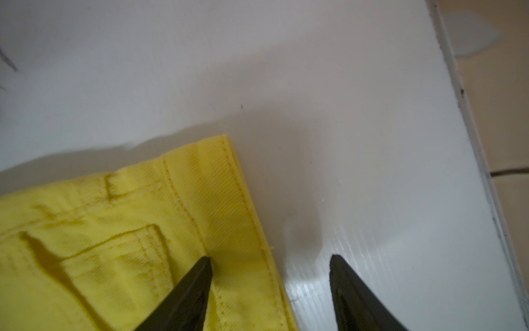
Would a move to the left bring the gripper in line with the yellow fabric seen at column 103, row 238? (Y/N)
Y
